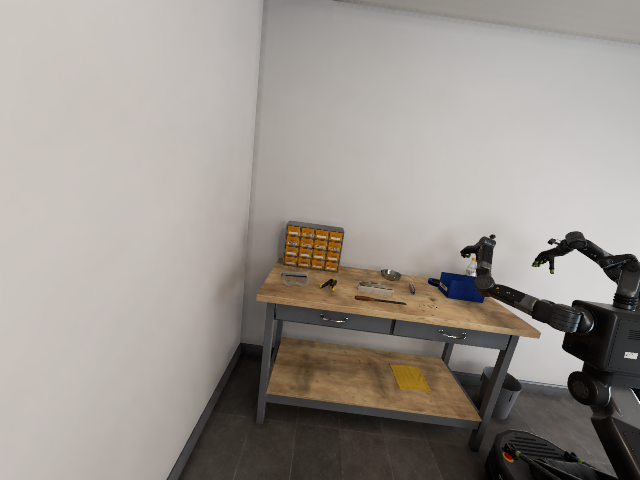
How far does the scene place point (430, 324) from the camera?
1343 mm

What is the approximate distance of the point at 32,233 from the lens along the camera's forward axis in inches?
18.28

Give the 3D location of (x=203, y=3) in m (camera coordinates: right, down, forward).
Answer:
(-0.431, -0.874, 0.906)

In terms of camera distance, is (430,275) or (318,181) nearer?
(318,181)

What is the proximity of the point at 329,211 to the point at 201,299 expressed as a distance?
1.02 metres

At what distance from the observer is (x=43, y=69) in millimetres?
447

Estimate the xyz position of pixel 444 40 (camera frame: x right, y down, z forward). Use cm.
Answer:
(78.9, -126.4, 155.2)

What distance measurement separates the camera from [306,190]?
70.15 inches

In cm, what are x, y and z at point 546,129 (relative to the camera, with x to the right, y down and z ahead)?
(152.9, -74.6, 165.4)

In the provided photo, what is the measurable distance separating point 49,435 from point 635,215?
10.465 feet

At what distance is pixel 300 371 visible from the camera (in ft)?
5.46

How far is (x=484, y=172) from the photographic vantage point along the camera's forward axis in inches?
67.94

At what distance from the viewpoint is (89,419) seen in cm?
65.2

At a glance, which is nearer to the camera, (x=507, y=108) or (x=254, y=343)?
(x=507, y=108)

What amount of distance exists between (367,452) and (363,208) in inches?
60.18

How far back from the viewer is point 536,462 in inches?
46.11

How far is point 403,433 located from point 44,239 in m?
2.00

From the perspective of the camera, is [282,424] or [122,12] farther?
[282,424]

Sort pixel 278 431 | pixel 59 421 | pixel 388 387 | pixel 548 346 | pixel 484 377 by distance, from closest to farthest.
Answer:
pixel 59 421 → pixel 278 431 → pixel 388 387 → pixel 484 377 → pixel 548 346

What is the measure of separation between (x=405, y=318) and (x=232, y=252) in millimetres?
1108

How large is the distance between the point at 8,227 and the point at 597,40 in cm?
281.5

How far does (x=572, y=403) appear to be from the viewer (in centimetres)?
204.9

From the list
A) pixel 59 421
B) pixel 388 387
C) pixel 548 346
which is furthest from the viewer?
pixel 548 346
